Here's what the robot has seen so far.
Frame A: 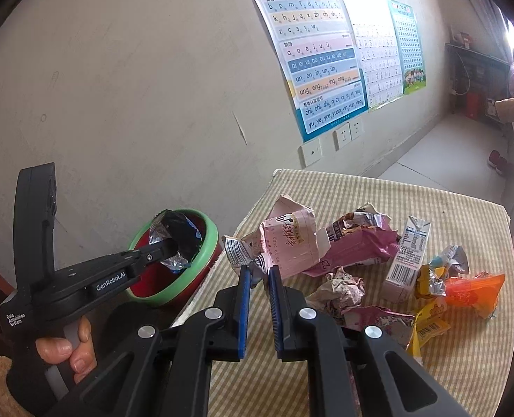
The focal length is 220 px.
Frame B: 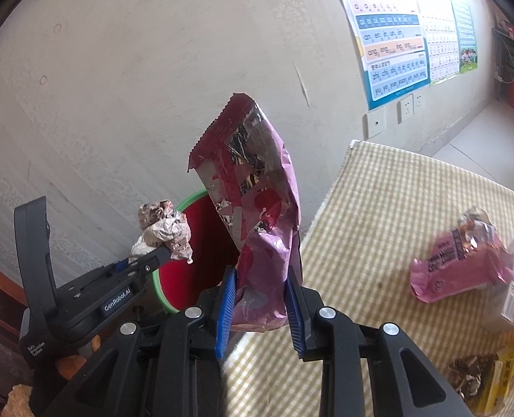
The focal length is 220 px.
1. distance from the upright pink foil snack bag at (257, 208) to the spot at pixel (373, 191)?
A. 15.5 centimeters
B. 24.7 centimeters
B
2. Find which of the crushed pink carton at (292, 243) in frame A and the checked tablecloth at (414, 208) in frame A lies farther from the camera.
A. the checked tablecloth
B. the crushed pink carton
A
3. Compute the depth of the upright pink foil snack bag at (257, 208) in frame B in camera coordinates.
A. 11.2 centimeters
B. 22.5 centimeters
A
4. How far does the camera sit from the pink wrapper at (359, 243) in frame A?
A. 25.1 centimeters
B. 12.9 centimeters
A
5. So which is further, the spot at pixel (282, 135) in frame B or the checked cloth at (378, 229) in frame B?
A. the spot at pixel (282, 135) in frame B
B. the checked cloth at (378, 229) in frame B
A
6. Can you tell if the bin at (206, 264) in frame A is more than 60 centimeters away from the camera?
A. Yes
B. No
B
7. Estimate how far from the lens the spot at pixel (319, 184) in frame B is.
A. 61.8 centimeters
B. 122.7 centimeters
A
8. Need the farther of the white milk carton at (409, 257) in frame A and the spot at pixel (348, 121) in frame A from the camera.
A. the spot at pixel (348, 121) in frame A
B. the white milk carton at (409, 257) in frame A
A
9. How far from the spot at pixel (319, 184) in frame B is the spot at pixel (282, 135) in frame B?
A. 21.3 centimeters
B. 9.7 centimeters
A
